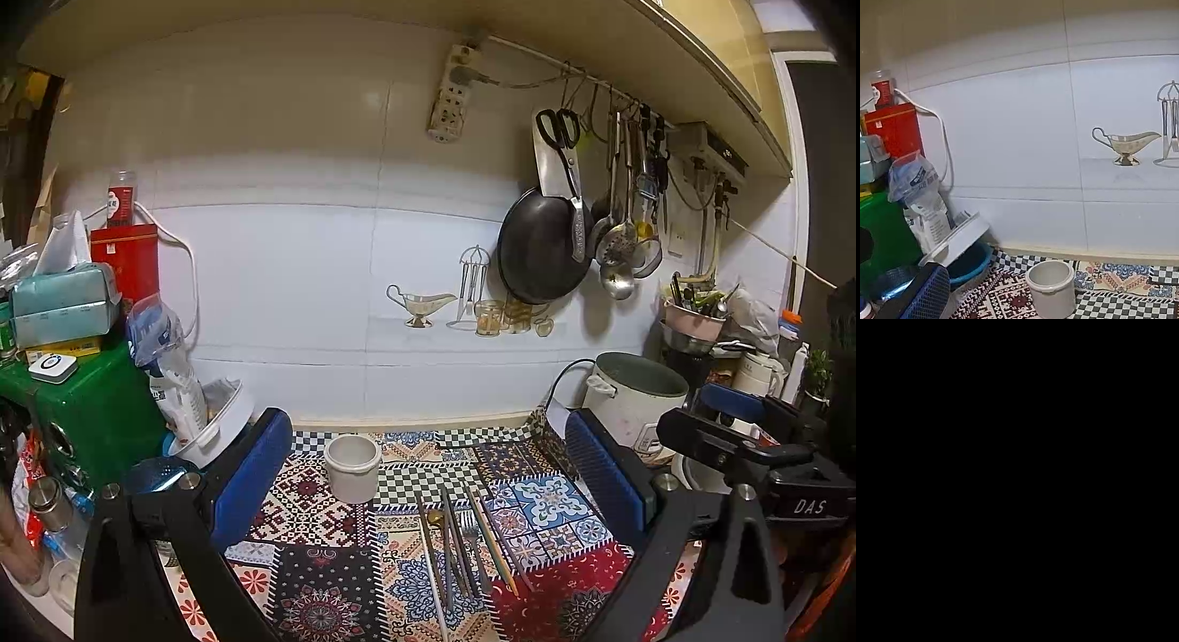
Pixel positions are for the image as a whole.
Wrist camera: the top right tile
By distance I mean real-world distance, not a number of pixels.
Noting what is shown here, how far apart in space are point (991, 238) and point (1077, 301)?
306 millimetres

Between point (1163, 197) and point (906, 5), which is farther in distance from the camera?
point (906, 5)

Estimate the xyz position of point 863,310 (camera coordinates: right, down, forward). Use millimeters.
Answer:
(-339, 298, 512)

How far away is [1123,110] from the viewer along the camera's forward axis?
0.547 meters

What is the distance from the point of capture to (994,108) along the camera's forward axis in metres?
0.668

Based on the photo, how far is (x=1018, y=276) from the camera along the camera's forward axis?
686mm

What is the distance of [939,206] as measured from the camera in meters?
0.711

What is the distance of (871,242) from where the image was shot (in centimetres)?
14.2

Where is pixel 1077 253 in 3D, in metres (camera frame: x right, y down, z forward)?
(0.133, 0.220, 0.677)

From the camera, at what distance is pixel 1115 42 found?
514 mm

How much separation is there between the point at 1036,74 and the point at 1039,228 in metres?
0.358

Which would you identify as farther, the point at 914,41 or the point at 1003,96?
the point at 914,41

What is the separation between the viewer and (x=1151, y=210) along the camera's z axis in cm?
57.7

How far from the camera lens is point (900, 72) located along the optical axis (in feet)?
2.500

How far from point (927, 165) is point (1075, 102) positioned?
0.390 meters

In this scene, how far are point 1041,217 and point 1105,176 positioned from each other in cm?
18.9

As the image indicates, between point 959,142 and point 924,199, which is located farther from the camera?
point 959,142
